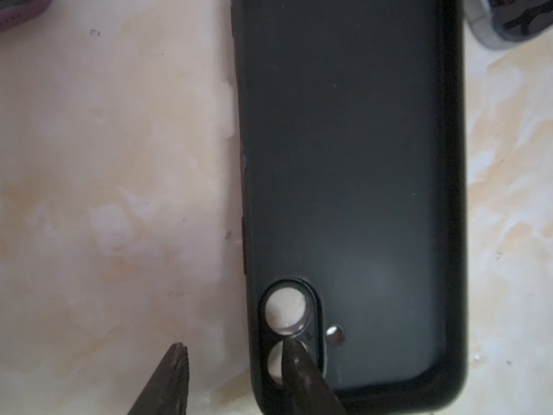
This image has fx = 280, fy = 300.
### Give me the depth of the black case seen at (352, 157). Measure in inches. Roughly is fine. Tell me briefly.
Around 4 inches.

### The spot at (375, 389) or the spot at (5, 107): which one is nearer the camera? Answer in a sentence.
The spot at (5, 107) sits closer.

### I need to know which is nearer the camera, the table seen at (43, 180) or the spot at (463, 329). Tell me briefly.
Should be the table seen at (43, 180).

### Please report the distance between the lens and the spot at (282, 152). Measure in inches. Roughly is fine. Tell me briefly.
Roughly 4 inches from the viewpoint.

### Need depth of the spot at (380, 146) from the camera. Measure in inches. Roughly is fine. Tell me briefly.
Estimated at 4 inches.

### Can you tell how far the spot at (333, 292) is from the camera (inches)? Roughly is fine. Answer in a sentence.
It's roughly 4 inches from the lens.

